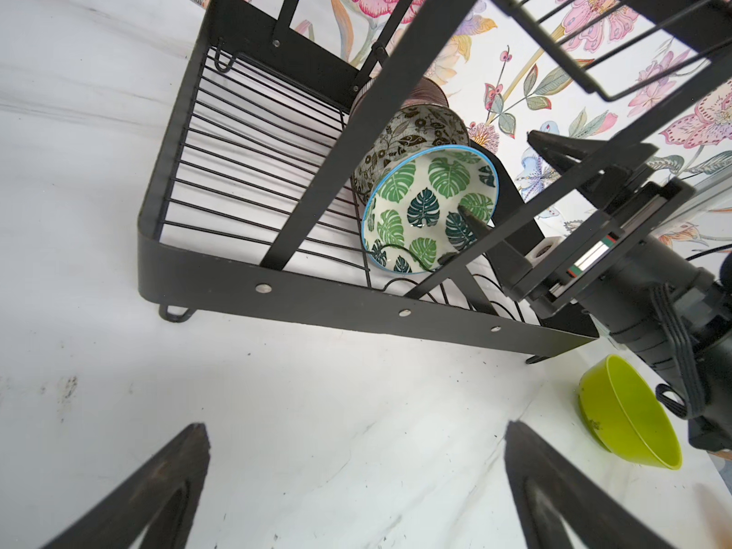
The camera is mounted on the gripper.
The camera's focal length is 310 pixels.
(1) In this picture, how far from the camera is the point at (436, 314)?
A. 22cm B. 45cm C. 31cm D. 64cm
Solution: A
(2) Which is farther away in this picture, the point at (471, 522) or the point at (346, 500)?
A. the point at (346, 500) B. the point at (471, 522)
Solution: B
(3) Would you say the point at (621, 466) or the point at (9, 126) is farther from the camera?
A. the point at (9, 126) B. the point at (621, 466)
Solution: B
(4) From where this photo was taken, how far away is the point at (372, 506)?
A. 19cm B. 11cm
Solution: A
(5) Report the point-to-point distance between the point at (346, 500) and the point at (436, 314).
A. 7cm B. 12cm
Solution: B
(6) What is the depth value of the point at (302, 203)?
A. 8cm B. 12cm C. 5cm
Solution: B
